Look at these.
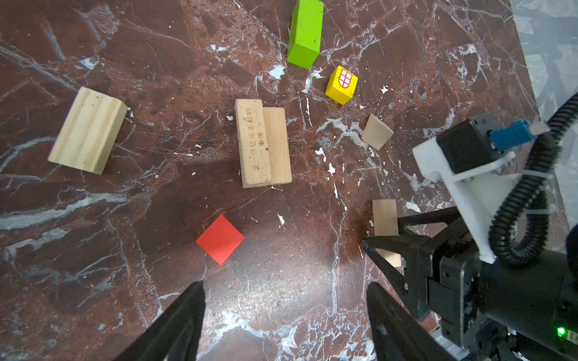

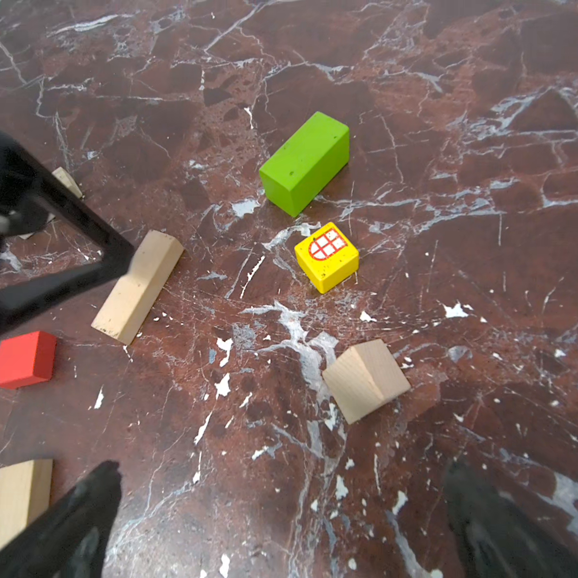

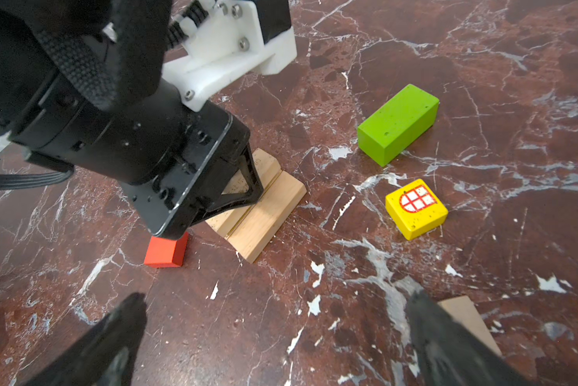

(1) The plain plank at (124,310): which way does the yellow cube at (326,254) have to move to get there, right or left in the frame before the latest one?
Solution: left
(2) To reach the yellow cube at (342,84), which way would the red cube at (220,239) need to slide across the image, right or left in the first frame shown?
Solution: right
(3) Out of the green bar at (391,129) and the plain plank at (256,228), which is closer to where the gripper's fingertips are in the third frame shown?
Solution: plain plank
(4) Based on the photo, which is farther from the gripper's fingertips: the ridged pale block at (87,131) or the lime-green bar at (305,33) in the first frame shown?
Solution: lime-green bar
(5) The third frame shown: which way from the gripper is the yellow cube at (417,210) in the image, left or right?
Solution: right
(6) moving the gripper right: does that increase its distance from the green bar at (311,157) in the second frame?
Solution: no
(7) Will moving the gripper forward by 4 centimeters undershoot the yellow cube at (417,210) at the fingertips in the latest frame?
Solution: yes
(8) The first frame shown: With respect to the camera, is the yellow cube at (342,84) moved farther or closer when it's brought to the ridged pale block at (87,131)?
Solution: closer
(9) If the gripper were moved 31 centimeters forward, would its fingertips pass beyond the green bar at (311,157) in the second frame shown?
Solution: yes
